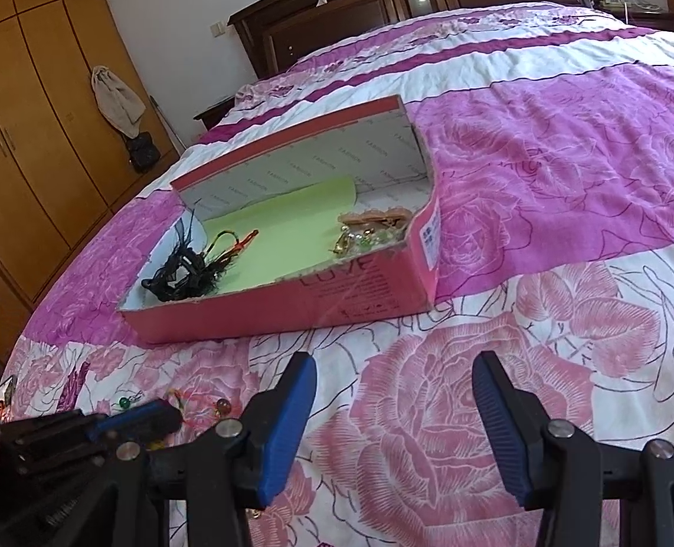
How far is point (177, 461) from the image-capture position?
0.073 metres

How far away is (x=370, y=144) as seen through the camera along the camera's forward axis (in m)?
0.298

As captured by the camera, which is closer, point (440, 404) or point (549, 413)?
point (549, 413)

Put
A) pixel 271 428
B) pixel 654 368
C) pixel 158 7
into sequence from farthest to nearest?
pixel 158 7, pixel 654 368, pixel 271 428

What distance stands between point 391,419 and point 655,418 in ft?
0.400

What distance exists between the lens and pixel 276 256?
12.43 inches

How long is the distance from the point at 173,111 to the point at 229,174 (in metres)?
2.341

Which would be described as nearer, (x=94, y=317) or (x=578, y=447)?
(x=578, y=447)

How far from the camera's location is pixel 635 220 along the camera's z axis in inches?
6.66

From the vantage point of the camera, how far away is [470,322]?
7.22 inches

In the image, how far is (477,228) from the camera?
231mm

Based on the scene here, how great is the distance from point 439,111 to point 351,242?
0.263 metres

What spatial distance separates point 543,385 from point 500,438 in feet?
0.242

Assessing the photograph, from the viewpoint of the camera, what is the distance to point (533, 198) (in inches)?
8.83

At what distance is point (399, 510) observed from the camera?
126 mm

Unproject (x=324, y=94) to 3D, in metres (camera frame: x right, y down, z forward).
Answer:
(-0.042, -0.430, 0.803)

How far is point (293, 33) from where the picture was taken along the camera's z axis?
63.88 inches

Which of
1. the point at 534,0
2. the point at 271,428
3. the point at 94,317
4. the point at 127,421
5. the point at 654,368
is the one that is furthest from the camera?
the point at 534,0

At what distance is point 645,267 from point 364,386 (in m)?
0.174

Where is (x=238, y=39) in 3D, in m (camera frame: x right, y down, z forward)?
(-0.638, -1.367, 1.776)

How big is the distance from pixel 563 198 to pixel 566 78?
352 mm

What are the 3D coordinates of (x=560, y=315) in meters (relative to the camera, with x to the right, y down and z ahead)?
(0.111, 0.022, 0.156)
